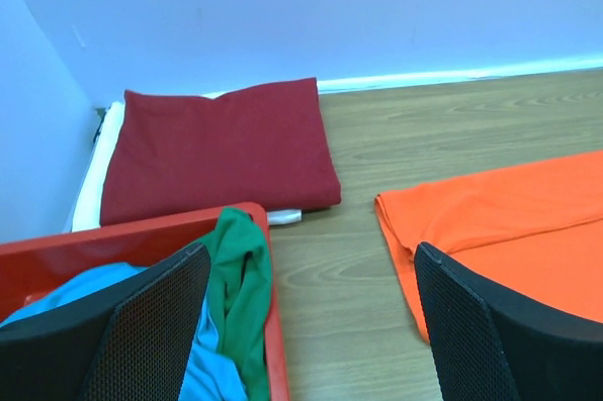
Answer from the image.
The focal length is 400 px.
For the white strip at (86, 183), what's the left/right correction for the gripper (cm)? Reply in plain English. The lateral move that lines the hand up with the white strip at (86, 183) is 28.7 centimetres left.
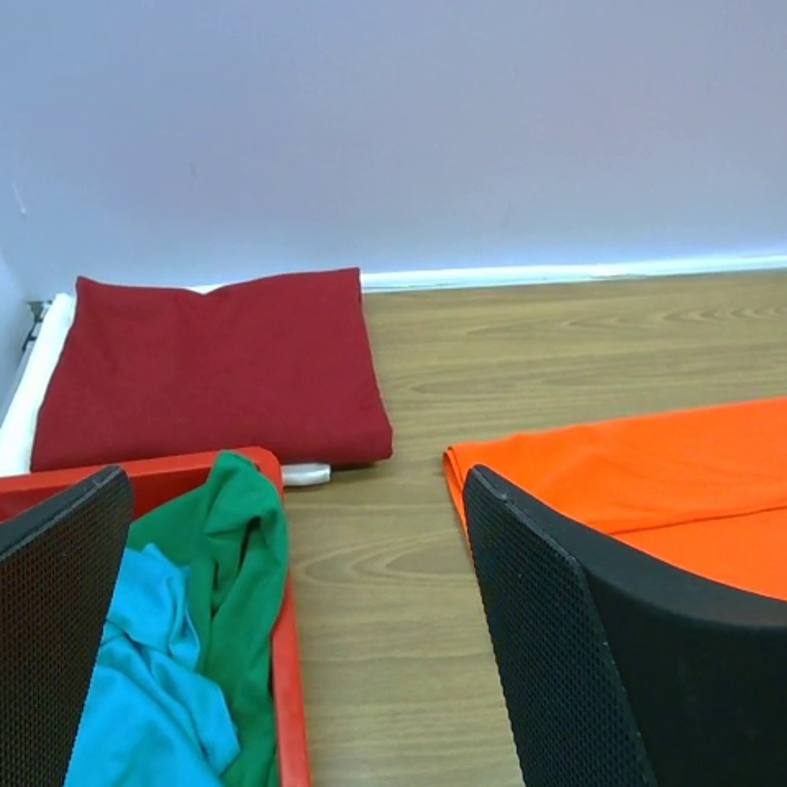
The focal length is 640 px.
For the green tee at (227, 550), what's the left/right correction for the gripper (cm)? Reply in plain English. The lateral move that lines the hand up with the green tee at (227, 550) is 4.5 centimetres left.
